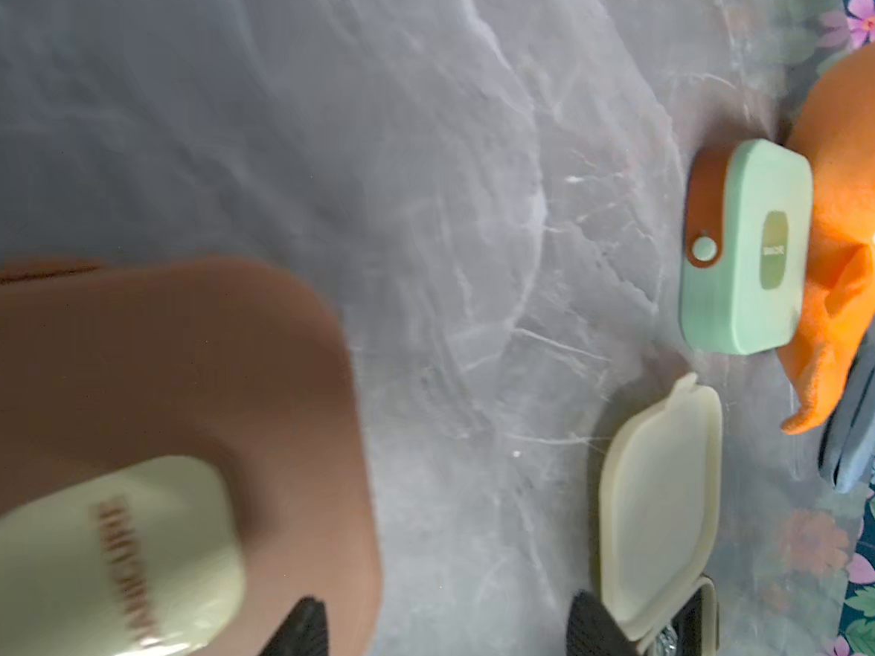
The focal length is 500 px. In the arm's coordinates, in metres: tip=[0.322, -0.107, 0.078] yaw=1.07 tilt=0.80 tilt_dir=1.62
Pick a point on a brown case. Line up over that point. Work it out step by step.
Brown case: at (76, 367)
Where the gripper would land: (357, 541)
Offset right in the picture ≈ -0.053 m
Offset up in the picture ≈ 0.047 m
Picture right, in the arm's axes = (cos(yaw), sin(yaw)) = (cos(1.07), sin(1.07)) = (0.480, 0.877)
Picture up, in the arm's axes = (-sin(yaw), cos(yaw)) = (-0.877, 0.480)
Move = offset right × picture right + offset up × picture up = -0.053 × (0.480, 0.877) + 0.047 × (-0.877, 0.480) = (-0.067, -0.024) m
New position = tip + move = (0.322, -0.107) + (-0.067, -0.024) = (0.255, -0.131) m
Length of the move = √((-0.067)² + (-0.024)²) = 0.071 m
Lined up before moving (within 0.02 m)? 0.071 ≥ 0.02, so no
